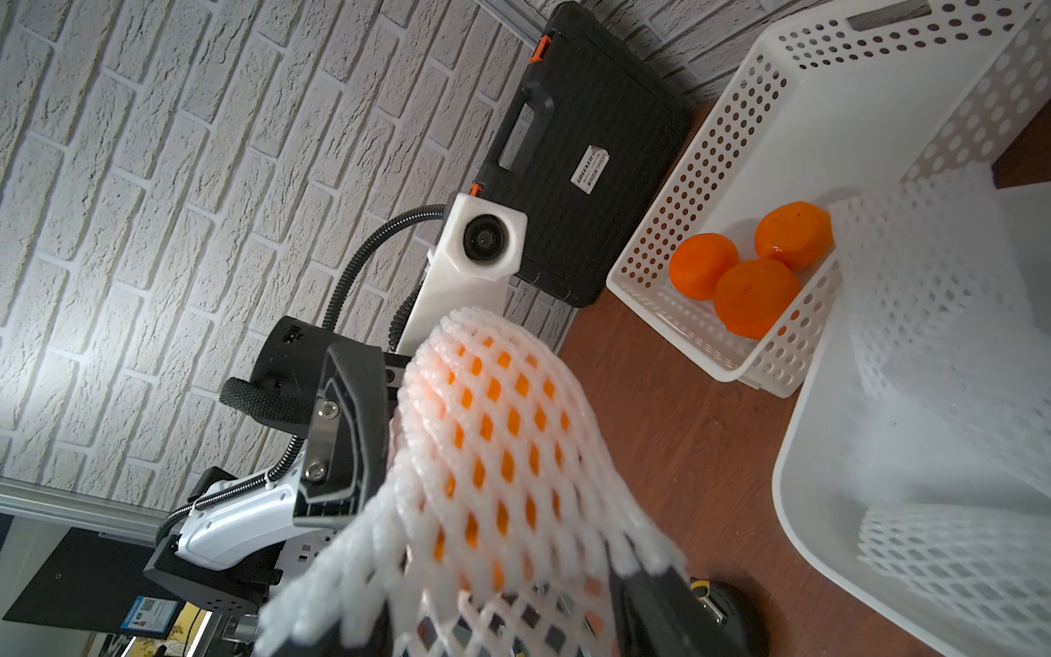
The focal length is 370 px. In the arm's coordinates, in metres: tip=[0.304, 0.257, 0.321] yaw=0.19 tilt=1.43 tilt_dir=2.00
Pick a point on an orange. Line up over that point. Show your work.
Orange: pixel (702, 258)
Going straight down, the gripper lands at: (939, 644)
Offset right in the image ≈ 0.002 m
Offset up in the image ≈ 0.314 m
Image right, in the arm's axes = (cos(yaw), sin(yaw)) = (cos(0.19), sin(0.19)) = (0.982, 0.189)
Image up, in the arm's axes = (-sin(yaw), cos(yaw)) = (-0.189, 0.982)
Move = offset right × image right + offset up × image up = 0.002 × (0.982, 0.189) + 0.314 × (-0.189, 0.982) = (-0.057, 0.309) m
Target = tip + move = (0.304, 0.257) + (-0.057, 0.309) = (0.247, 0.566) m
Distance to move = √((-0.057)² + 0.309²) = 0.314 m
Lined up before moving (within 0.02 m)? 0.314 ≥ 0.02, so no
